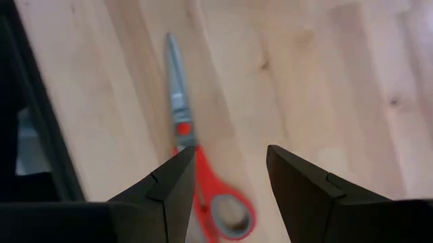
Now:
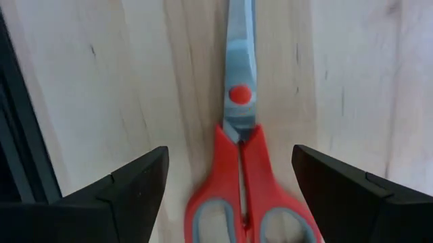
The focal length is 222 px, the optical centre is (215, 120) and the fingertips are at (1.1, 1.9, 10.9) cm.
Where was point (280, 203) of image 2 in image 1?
[222, 192]
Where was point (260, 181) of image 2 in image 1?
[204, 177]
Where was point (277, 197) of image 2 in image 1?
[219, 187]
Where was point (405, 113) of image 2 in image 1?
[291, 125]
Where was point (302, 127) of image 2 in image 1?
[227, 141]
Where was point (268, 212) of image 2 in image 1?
[215, 198]
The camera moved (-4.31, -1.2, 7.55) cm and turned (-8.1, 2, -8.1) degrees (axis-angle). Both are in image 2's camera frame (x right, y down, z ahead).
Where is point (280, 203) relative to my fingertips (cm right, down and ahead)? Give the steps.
In image 1: (222, 192)
Lens distortion: small
With the camera's turn undone = (222, 192) rotated by (8.1, -2, 8.1) degrees = (206, 158)
Parallax in x = 206 - 280 = -74 px
Pixels from centre = 206 - 215 = -9 px
Depth = (focal length × move right - pixels from centre × move ahead) / parallax = (222 × (-4.31) - (-9) × 7.55) / (-74) = (-956.82 - (-67.95)) / (-74) = -888.87 / (-74) = 12.0 cm
Right of the camera = (x - centre x) × depth / focal length = (280 - 215) × 12.0 / 222 = 3.5 cm
Down from the camera = (y - centre y) × depth / focal length = (203 - 120) × 12.0 / 222 = 4.5 cm
From the fingertips = (right, down, depth) - fingertips = (3.5, 4.5, 12.0) - (1.1, 1.9, 10.9) = (2.4, 2.6, 1.1) cm
Between the fingers? no
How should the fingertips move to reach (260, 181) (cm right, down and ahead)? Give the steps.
In image 1: (204, 177)
Lens distortion: small
With the camera's turn undone = (204, 177) rotated by (8.1, -2, 8.1) degrees = (191, 142)
Parallax in x = 191 - 260 = -69 px
Pixels from centre = 191 - 215 = -24 px
Depth = (focal length × move right - pixels from centre × move ahead) / parallax = (222 × (-4.31) - (-24) × 7.55) / (-69) = (-956.82 - (-181.2)) / (-69) = -775.62 / (-69) = 11.2 cm
Right of the camera = (x - centre x) × depth / focal length = (260 - 215) × 11.2 / 222 = 2.3 cm
Down from the camera = (y - centre y) × depth / focal length = (181 - 120) × 11.2 / 222 = 3.1 cm
From the fingertips = (right, down, depth) - fingertips = (2.3, 3.1, 11.2) - (1.1, 1.9, 10.9) = (1.2, 1.2, 0.3) cm
Between the fingers? maybe
